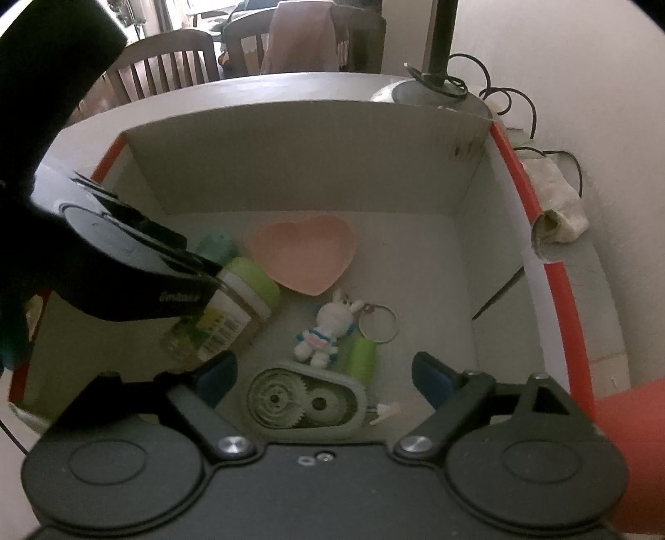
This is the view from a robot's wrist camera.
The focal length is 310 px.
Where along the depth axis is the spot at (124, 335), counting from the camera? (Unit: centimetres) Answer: 19.1
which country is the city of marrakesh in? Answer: marrakesh is in morocco.
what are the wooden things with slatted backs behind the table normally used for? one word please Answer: sitting
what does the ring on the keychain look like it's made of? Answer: shiny metal
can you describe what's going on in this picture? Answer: a black gripper is reaching into an open white box with red edges, which sits on a pale table. inside are a pink heart-shaped dish, a clear container with a green lid, a little bunny keychain, a correction tape and a small teal item. there are a couple of chairs and a bright window in the background.
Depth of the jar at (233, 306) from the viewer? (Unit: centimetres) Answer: 17.5
